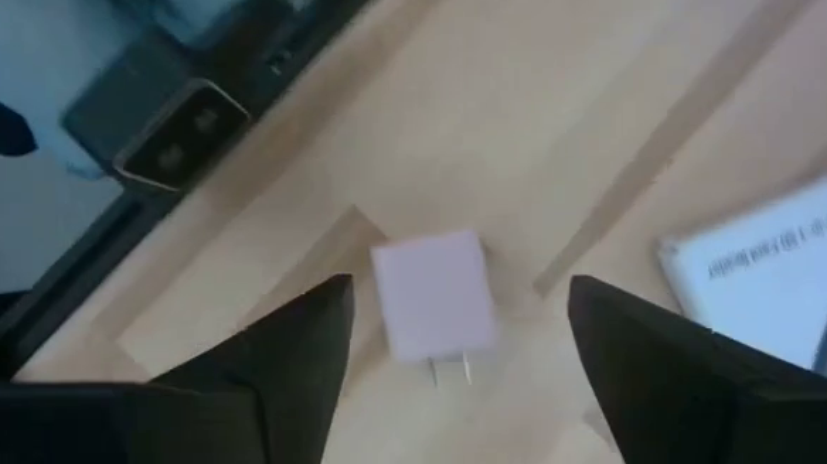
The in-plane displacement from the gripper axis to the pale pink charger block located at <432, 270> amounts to 0.006 m left and 0.023 m down.
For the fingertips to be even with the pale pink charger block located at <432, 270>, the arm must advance 0.054 m.
